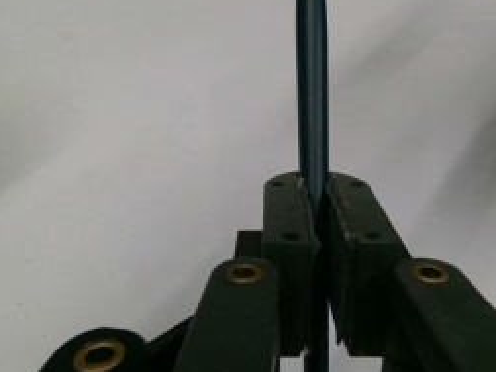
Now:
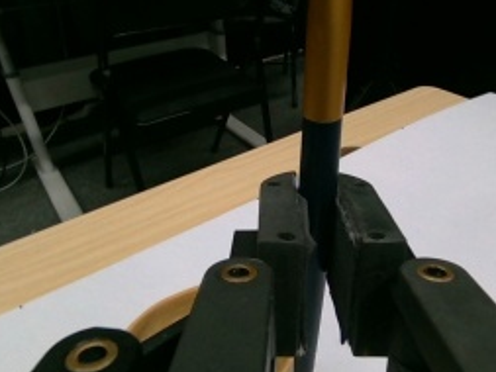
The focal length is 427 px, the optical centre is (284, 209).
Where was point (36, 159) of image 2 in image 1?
out of view
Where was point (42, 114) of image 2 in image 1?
out of view
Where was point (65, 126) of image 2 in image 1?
out of view
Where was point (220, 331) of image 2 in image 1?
on the gripper
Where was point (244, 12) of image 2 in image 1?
out of view
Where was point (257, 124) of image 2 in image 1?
out of view
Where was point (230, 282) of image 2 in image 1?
on the gripper
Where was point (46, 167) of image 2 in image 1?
out of view
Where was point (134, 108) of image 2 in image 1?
out of view
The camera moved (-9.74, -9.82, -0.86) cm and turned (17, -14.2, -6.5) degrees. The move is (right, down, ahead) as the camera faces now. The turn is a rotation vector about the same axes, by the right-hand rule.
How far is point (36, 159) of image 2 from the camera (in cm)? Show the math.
In image 1: out of view, so can't triangulate
Depth ≈ 155.3 cm
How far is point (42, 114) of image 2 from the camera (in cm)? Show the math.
In image 1: out of view, so can't triangulate
Depth ≈ 157.9 cm
